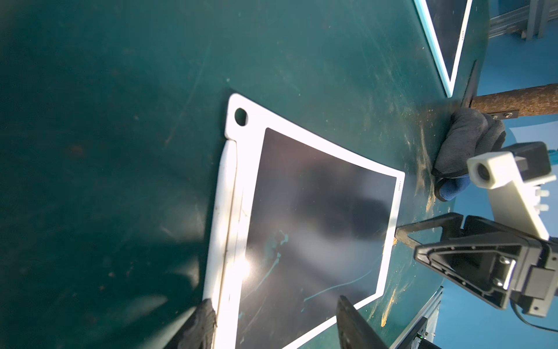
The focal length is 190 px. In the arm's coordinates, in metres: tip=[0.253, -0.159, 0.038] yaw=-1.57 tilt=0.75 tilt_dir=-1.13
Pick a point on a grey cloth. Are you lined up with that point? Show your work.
Grey cloth: at (475, 136)
Where the gripper would land if lowered vertically: (249, 277)
Offset right in the picture: about 0.417 m
Offset up in the picture: about 0.091 m
Picture right, in the arm's axes = (cos(yaw), sin(yaw)) = (cos(-1.57), sin(-1.57)) = (0.001, -1.000)
Picture up, in the arm's axes = (-sin(yaw), cos(yaw)) = (1.000, 0.001)
Move = offset right * picture right + offset up * picture up = 0.417 * (0.001, -1.000) + 0.091 * (1.000, 0.001) = (0.091, -0.417) m
Target = tip + move = (0.253, -0.159) + (0.091, -0.417) = (0.344, -0.576) m
Distance to move = sqrt(0.091^2 + (-0.417)^2) = 0.427 m
Lined up (within 0.02 m)? 0.427 >= 0.02, so no
